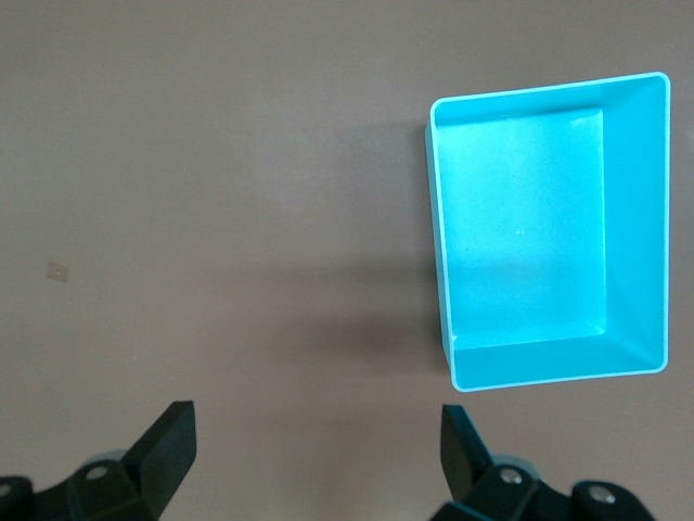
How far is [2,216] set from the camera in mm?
555

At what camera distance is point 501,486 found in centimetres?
10.0

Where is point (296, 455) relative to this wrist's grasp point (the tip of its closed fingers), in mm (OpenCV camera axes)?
(-65, 217, 435)

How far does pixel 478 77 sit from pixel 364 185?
0.191 meters

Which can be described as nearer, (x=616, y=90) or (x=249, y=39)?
(x=616, y=90)

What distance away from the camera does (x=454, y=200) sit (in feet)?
1.757

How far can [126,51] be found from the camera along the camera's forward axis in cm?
51.9

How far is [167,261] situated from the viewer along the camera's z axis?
0.559m

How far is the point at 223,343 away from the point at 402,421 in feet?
0.890

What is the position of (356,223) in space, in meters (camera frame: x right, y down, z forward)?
(0.008, -0.051, 0.545)

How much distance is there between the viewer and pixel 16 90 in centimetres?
53.0

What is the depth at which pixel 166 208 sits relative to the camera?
54.8 centimetres

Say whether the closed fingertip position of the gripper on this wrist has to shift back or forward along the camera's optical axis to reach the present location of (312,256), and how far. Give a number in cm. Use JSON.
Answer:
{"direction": "forward", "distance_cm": 38.9}

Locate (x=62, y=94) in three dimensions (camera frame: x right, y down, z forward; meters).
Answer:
(-0.366, -0.213, 0.529)

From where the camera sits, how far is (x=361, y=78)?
20.33 inches

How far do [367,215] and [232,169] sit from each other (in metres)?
0.182

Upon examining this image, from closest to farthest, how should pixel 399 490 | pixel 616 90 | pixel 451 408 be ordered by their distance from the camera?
pixel 451 408 < pixel 616 90 < pixel 399 490

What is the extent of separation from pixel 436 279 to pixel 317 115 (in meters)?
0.260

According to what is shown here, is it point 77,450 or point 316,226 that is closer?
point 316,226

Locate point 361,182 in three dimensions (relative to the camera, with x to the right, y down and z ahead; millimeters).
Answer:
(15, -101, 537)

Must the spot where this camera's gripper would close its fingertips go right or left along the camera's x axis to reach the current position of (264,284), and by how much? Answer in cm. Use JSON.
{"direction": "left", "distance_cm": 10.4}

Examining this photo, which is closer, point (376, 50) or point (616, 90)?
point (616, 90)

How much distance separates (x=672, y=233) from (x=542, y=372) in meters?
0.261

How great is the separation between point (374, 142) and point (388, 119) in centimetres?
3.3

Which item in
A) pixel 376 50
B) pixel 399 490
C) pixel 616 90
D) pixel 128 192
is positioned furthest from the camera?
pixel 399 490

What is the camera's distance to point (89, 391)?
0.592m

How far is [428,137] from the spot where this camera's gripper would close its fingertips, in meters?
0.395
